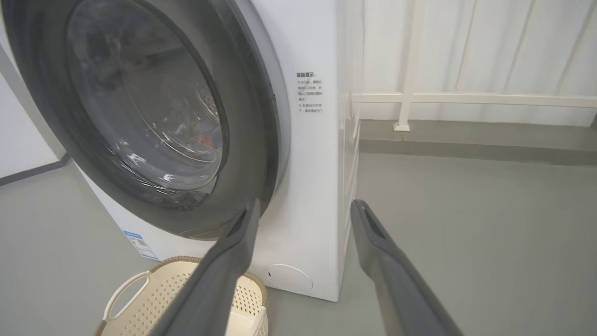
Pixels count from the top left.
Measured from the camera, the farther of the white railing at pixel (468, 98) and point (85, 38) is the white railing at pixel (468, 98).
The camera depth at point (386, 143) is 111 centimeters.
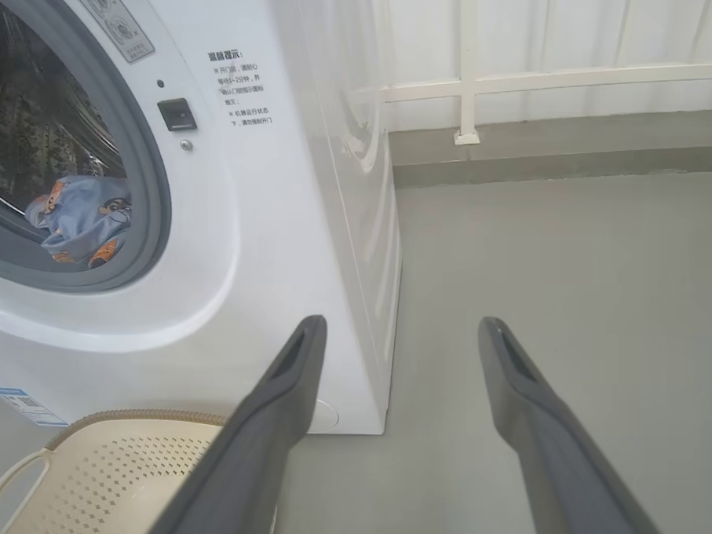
Measured from the camera, the farther of point (276, 283) and the white railing at pixel (596, 77) is the white railing at pixel (596, 77).
The camera depth at point (272, 451) is 7 centimeters.
